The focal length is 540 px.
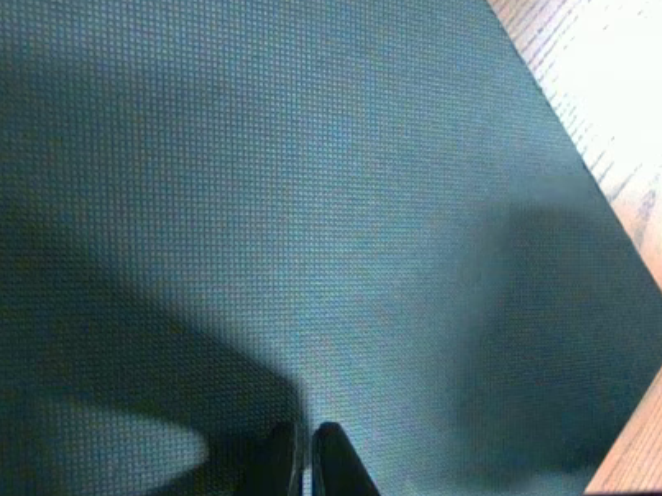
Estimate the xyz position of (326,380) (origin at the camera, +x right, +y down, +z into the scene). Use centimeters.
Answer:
(-0.1, 2.6, 10.3)

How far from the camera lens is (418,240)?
0.365 feet

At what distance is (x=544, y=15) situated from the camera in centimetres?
24.4

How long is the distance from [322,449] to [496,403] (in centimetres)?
5.6

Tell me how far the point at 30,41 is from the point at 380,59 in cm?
6.1

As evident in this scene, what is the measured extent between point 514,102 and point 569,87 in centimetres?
15.7

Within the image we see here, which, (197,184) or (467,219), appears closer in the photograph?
(197,184)

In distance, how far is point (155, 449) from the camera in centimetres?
9.0

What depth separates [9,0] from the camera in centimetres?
7.8

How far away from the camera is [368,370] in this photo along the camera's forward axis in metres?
0.11

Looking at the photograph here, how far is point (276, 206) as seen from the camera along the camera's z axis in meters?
0.10

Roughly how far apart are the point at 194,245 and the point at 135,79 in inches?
1.14

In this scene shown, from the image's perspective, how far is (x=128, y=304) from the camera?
0.09m

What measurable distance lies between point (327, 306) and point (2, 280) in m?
0.06

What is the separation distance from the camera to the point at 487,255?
118 millimetres

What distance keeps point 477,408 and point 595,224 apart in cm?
5.4

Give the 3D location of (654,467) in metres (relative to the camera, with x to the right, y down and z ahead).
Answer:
(0.175, 0.119, 0.292)

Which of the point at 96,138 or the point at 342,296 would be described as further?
the point at 342,296

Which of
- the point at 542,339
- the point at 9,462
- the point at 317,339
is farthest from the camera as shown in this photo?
the point at 542,339

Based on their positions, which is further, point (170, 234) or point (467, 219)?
point (467, 219)

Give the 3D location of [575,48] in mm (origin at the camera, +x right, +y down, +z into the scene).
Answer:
(113, -92, 254)

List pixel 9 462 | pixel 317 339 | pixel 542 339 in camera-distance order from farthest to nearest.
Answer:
1. pixel 542 339
2. pixel 317 339
3. pixel 9 462

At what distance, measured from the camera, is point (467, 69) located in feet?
0.37
